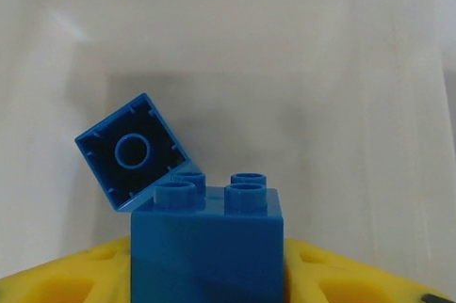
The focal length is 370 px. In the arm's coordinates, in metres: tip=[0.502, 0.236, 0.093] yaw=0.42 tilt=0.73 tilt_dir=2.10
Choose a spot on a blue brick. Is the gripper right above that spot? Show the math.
Blue brick: at (207, 239)
Where the gripper would land: (209, 257)
Offset right in the image: about 0.002 m
Offset up in the image: about 0.005 m
Image right, in the arm's axes = (cos(yaw), sin(yaw)) = (cos(0.42), sin(0.42)) = (0.913, 0.408)
Image up, in the arm's axes = (-sin(yaw), cos(yaw)) = (-0.408, 0.913)
Move = offset right * image right + offset up * image up = 0.002 * (0.913, 0.408) + 0.005 * (-0.408, 0.913) = (0.000, 0.005) m
Target = tip + move = (0.502, 0.236) + (0.000, 0.005) = (0.502, 0.241) m
Length of the move = sqrt(0.000^2 + 0.005^2) = 0.005 m
Lined up (within 0.02 m)? 0.005 < 0.02, so yes
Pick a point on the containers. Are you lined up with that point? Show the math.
Containers: at (28, 74)
Where the gripper would land: (209, 257)
Offset right in the image: about -0.059 m
Offset up in the image: about 0.054 m
Image right, in the arm's axes = (cos(yaw), sin(yaw)) = (cos(0.42), sin(0.42)) = (0.913, 0.408)
Image up, in the arm's axes = (-sin(yaw), cos(yaw)) = (-0.408, 0.913)
Move = offset right * image right + offset up * image up = -0.059 * (0.913, 0.408) + 0.054 * (-0.408, 0.913) = (-0.076, 0.025) m
Target = tip + move = (0.502, 0.236) + (-0.076, 0.025) = (0.426, 0.261) m
Length of the move = sqrt((-0.076)^2 + 0.025^2) = 0.080 m
Lined up (within 0.02 m)? 0.080 >= 0.02, so no
